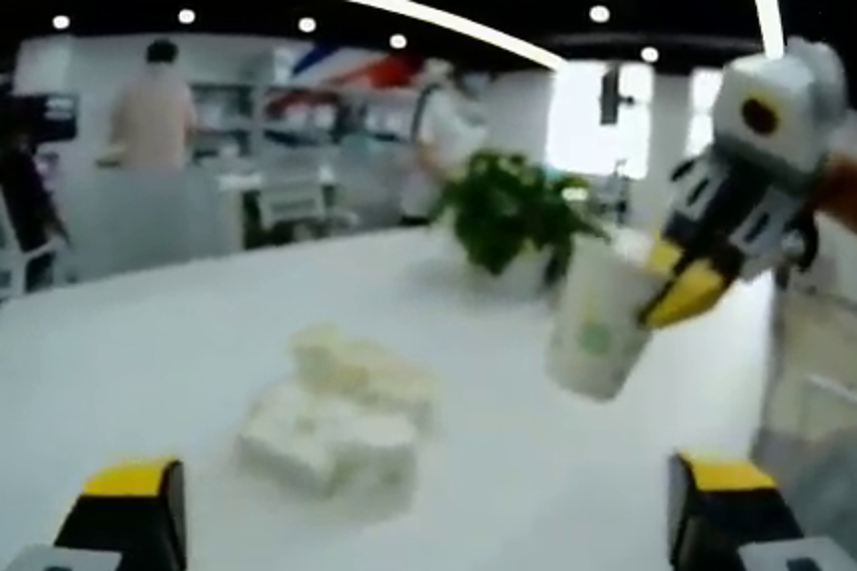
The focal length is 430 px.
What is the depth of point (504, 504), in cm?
36.2
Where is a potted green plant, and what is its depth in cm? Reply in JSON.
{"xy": [516, 214], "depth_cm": 78.2}
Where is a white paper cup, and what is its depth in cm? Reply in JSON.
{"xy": [600, 338], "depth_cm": 21.3}
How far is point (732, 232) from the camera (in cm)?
19.1
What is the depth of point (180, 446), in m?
0.39
